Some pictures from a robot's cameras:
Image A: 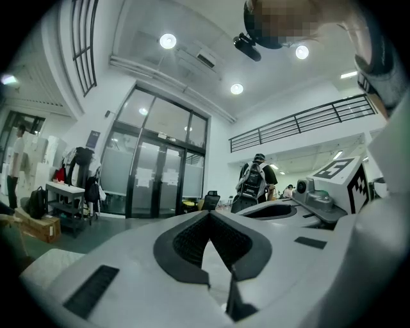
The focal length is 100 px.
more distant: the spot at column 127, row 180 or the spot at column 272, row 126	the spot at column 272, row 126
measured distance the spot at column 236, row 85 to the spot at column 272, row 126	6.7 ft
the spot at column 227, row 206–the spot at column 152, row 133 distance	11.5 ft
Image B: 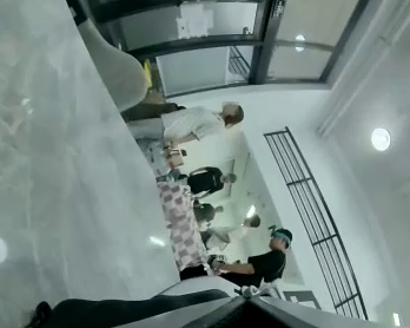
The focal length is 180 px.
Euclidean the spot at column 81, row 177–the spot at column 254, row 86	12.5 ft
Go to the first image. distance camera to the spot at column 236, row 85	9.8 ft
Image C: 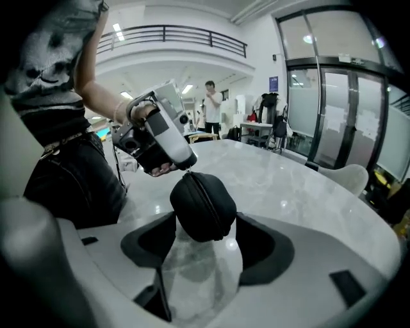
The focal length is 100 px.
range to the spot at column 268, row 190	0.7 ft
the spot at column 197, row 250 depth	0.4 ft
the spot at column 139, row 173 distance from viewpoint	1.2 ft
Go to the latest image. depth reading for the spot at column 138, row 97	0.4 ft
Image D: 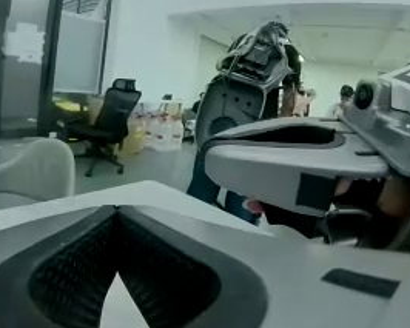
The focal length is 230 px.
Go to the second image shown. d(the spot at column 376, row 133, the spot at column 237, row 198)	13.4 ft
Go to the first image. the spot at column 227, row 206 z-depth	10.6 ft
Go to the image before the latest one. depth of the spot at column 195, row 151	1.8 ft
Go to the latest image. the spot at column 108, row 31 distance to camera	9.5 ft
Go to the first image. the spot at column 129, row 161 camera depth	7.5 ft
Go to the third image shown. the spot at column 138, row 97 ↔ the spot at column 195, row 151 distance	1.4 ft
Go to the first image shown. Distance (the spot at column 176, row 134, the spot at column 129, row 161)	5.9 ft
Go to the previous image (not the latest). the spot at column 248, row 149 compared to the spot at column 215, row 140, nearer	the spot at column 248, row 149
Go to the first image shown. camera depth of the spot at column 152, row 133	9.0 ft
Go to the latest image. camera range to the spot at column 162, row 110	11.7 ft
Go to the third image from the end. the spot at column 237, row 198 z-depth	17.6 ft
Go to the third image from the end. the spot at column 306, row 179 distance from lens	12.0 ft
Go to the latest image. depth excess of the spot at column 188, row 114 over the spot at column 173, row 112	2.7 ft
